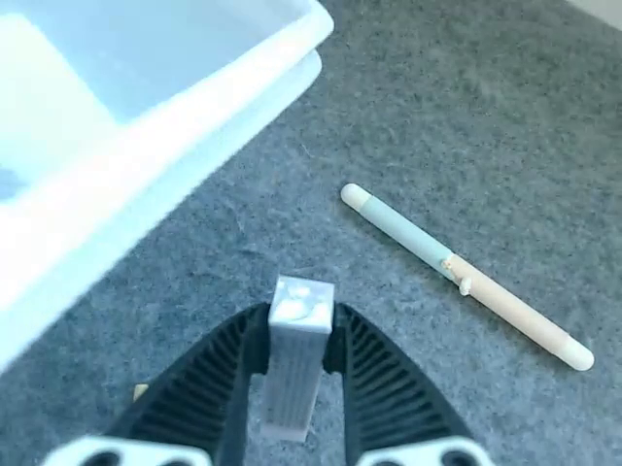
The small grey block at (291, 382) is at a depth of 13 centimeters.
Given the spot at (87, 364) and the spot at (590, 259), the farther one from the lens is the spot at (590, 259).
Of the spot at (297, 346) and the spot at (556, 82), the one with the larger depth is the spot at (556, 82).
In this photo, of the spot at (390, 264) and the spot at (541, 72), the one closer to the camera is the spot at (390, 264).
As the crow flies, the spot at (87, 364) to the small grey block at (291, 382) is 11 centimeters.
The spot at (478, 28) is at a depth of 31 centimeters.
